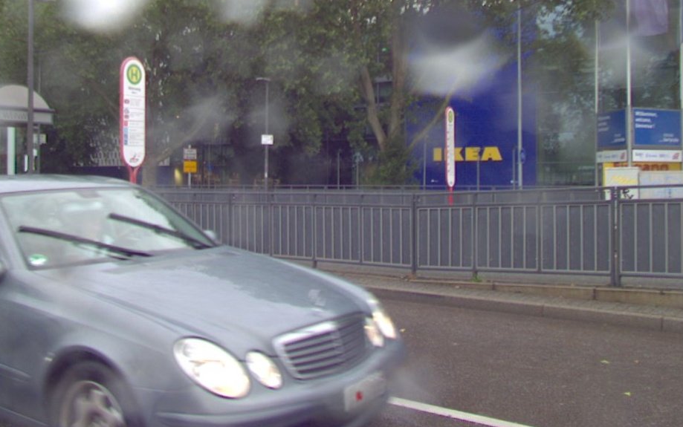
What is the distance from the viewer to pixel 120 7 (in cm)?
3588

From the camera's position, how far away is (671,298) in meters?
7.25

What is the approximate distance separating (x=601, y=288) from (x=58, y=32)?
3833 centimetres

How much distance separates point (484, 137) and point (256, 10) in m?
30.6

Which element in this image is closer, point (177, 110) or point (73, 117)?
point (177, 110)

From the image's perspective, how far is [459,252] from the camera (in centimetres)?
850

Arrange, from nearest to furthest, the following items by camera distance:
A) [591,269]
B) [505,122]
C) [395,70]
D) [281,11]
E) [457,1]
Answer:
1. [591,269]
2. [457,1]
3. [281,11]
4. [395,70]
5. [505,122]

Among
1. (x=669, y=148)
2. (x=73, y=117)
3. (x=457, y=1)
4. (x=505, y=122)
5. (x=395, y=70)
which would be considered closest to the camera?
(x=457, y=1)

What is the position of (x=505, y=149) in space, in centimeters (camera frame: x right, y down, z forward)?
(1248, -492, 5977)

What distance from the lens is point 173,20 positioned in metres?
41.0

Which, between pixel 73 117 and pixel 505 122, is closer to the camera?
pixel 73 117

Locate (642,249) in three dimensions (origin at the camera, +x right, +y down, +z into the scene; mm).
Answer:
(2799, 310, 7518)

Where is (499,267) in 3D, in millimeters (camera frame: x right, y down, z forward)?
(1646, 549, 8305)

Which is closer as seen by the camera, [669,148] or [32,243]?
[32,243]

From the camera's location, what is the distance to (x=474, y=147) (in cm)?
6104

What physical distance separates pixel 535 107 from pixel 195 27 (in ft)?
90.9

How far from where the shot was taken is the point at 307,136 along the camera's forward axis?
160 ft

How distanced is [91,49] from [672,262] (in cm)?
3977

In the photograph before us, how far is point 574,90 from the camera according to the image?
1468 inches

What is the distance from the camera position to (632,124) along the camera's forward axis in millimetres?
30896

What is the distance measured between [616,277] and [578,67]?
31.3 m

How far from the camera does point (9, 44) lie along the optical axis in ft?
126

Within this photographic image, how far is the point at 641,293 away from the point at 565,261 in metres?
0.78
